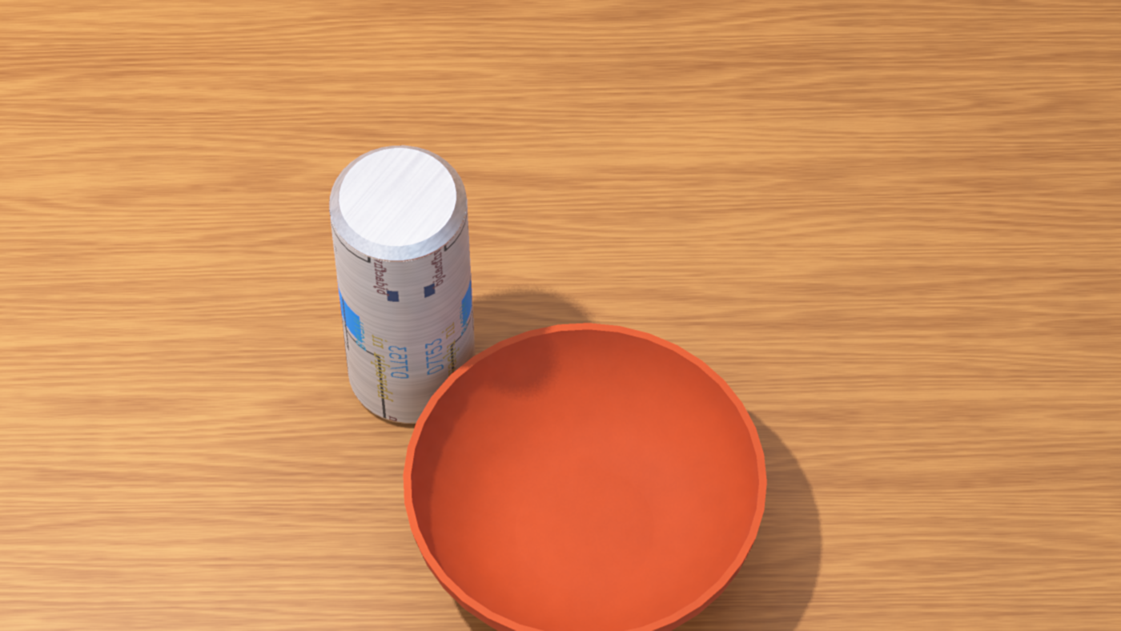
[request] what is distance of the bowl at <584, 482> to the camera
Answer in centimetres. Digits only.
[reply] 145
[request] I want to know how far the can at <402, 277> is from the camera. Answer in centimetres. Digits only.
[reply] 137
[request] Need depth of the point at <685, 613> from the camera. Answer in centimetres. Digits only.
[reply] 138
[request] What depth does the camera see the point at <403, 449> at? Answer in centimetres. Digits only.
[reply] 147
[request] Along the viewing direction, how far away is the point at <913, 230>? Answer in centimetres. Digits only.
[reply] 152
